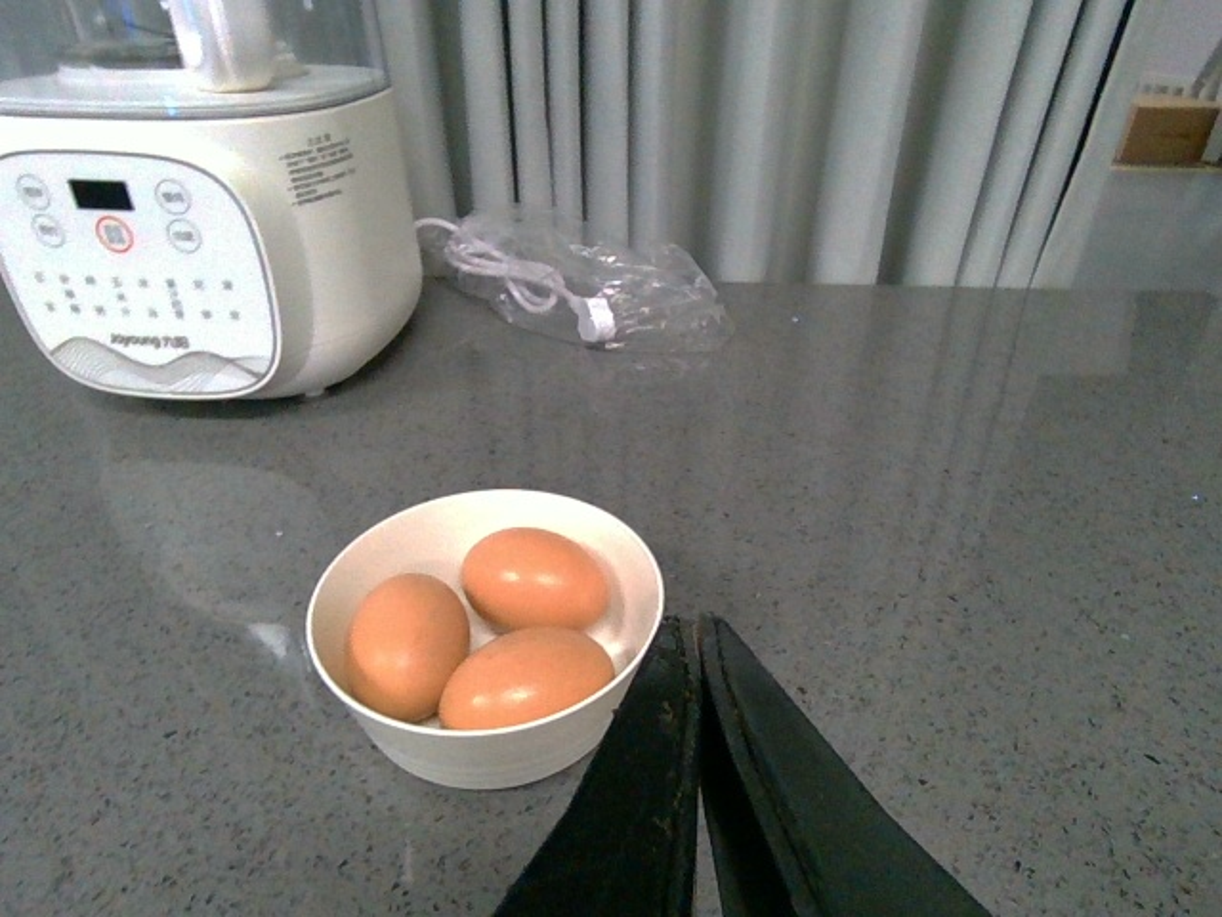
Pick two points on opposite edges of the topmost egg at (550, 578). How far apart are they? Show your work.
True span: about 5.4 cm
Edges: (463, 578), (606, 578)
Apparent span = 606 - 463 = 143 px
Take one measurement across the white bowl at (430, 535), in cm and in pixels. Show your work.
True span: about 11.5 cm
Edges: (406, 768), (544, 493)
Apparent span = sqrt((544 - 406)^2 + (768 - 493)^2) = 308 px
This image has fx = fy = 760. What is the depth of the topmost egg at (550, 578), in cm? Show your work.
Distance from the camera = focal length * true span / apparent span = 760 * 5.4 / 143 = 28.7 cm
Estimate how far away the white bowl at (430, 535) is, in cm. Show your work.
Distance from the camera = focal length * true span / apparent span = 760 * 11.5 / 308 = 28.4 cm
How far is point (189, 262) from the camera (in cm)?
38.6
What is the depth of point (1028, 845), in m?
0.233
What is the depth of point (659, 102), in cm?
58.4
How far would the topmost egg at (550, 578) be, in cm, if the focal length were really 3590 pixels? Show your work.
Distance from the camera = focal length * true span / apparent span = 3590 * 5.4 / 143 = 135.6 cm
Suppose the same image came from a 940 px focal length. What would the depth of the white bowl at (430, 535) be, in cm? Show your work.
Distance from the camera = focal length * true span / apparent span = 940 * 11.5 / 308 = 35.1 cm
